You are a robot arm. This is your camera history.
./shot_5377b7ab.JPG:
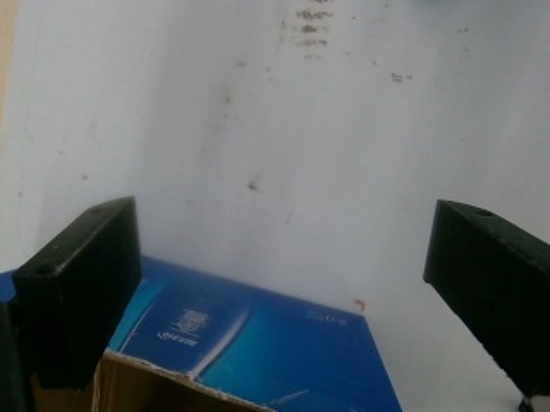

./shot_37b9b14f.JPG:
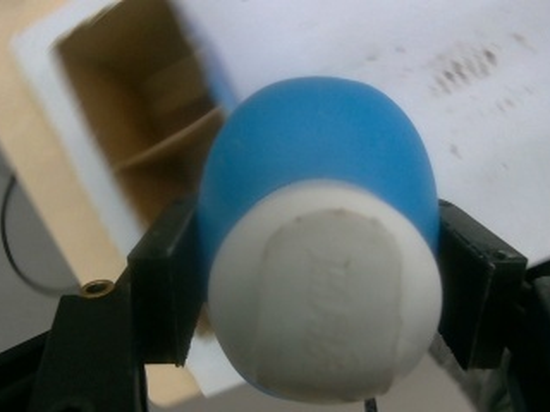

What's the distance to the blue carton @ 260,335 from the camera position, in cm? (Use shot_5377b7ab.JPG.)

23.2

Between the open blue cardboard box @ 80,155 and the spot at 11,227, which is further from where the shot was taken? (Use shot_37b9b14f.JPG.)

spot at 11,227

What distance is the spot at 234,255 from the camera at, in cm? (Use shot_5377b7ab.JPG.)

32.3

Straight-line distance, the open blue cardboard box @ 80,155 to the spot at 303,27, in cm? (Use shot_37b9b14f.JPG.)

30.1

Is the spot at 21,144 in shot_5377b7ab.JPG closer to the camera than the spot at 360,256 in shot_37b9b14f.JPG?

no

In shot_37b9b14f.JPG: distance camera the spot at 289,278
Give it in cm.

6.4

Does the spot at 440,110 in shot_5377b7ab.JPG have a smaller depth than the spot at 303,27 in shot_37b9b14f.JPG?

yes

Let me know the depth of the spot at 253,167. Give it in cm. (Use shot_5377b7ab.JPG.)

31.6

